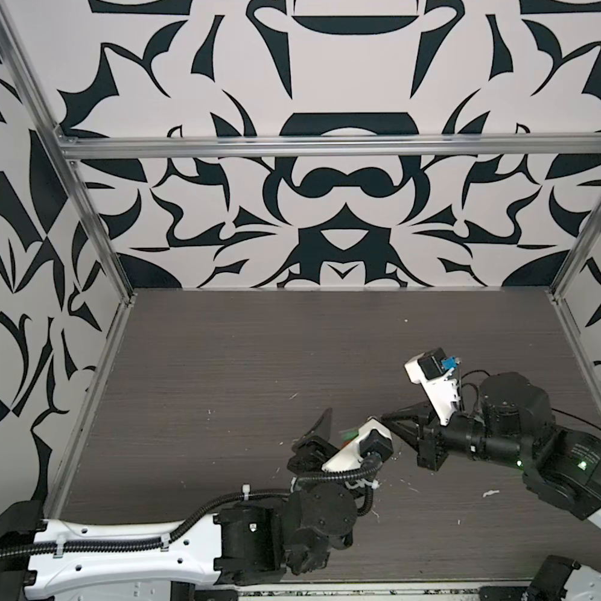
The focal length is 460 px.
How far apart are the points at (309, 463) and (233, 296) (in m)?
0.76
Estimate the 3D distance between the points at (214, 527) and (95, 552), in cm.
11.7
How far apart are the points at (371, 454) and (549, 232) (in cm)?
88.8
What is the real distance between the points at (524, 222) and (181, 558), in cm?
104.7
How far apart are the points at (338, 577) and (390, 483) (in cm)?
19.8
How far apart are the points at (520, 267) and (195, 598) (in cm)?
107.0
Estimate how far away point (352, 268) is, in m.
1.23
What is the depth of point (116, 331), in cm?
120.8
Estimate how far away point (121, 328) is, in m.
1.21
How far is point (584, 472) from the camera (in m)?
0.48
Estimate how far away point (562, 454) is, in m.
0.50
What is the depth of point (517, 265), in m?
1.21
